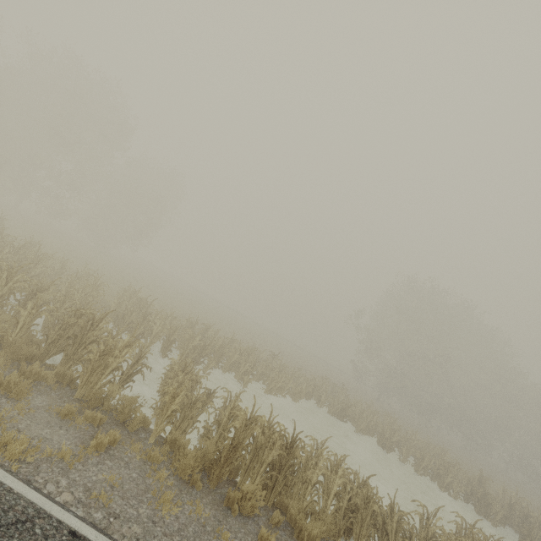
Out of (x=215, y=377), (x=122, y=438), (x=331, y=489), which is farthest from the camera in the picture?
(x=215, y=377)

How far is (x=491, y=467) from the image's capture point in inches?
1335

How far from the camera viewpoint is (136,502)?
16.3 feet

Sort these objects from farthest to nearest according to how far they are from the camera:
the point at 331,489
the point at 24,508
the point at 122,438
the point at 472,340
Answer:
the point at 472,340 → the point at 331,489 → the point at 122,438 → the point at 24,508

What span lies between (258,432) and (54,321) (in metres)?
7.56

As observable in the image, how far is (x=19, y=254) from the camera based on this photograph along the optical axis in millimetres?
11758

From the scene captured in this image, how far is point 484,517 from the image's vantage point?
15.1 meters

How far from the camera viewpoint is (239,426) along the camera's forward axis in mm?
6922

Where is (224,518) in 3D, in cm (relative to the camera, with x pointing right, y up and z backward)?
(-96, -517, -563)

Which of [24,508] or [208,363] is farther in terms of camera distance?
[208,363]

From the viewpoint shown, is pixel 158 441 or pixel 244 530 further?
pixel 158 441

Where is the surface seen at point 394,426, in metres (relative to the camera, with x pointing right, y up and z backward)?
(9.21, -11.60, -20.12)

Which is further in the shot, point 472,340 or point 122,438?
point 472,340

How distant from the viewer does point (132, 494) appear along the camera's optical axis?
16.6 ft

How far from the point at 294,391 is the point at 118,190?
108 ft

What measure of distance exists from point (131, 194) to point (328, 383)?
110ft

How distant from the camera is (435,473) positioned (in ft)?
55.0

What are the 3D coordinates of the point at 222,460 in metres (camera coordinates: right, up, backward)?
(-1.10, -4.37, -6.23)
